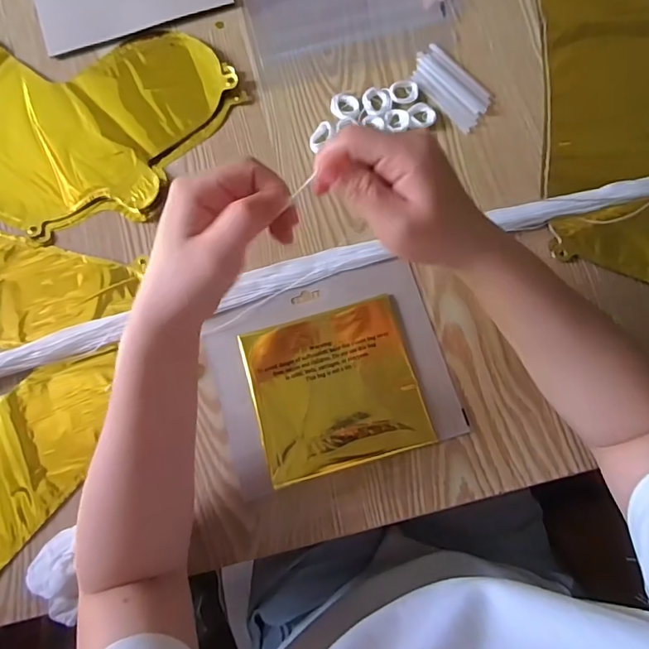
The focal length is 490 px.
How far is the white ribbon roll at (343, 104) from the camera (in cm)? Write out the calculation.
Opposite edges: (330, 106), (360, 106)
True size ≈ 2.9 cm
Size in pixels = 360 − 330 = 30 px
Depth = focal length × true size / size in pixels = 490 × 2.9 / 30 = 47.4 cm
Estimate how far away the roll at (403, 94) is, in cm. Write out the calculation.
Opposite edges: (388, 92), (419, 92)
True size ≈ 2.9 cm
Size in pixels = 419 − 388 = 31 px
Depth = focal length × true size / size in pixels = 490 × 2.9 / 31 = 45.8 cm
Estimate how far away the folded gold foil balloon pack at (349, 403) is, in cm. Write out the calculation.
Opposite edges: (255, 413), (412, 367)
True size ≈ 13.7 cm
Size in pixels = √((412 − 255)² + (413 − 367)²) = 164 px
Depth = focal length × true size / size in pixels = 490 × 13.7 / 164 = 40.9 cm
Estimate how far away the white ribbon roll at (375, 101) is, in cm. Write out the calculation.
Opposite edges: (361, 101), (392, 101)
True size ≈ 2.9 cm
Size in pixels = 392 − 361 = 31 px
Depth = focal length × true size / size in pixels = 490 × 2.9 / 31 = 45.8 cm
